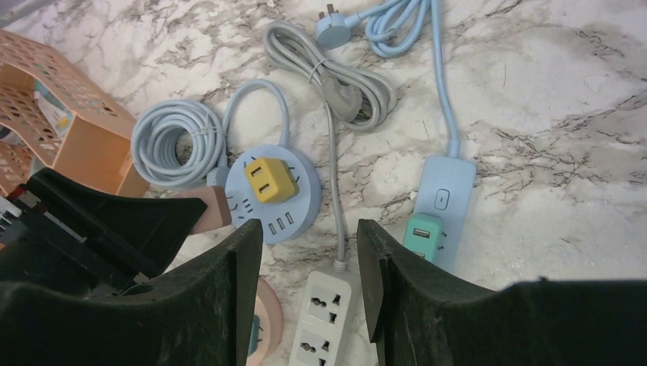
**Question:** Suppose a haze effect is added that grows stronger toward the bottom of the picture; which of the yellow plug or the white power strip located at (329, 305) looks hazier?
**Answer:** the white power strip

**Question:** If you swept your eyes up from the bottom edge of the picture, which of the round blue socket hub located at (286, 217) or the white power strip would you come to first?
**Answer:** the white power strip

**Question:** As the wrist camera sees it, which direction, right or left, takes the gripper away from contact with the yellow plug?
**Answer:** right

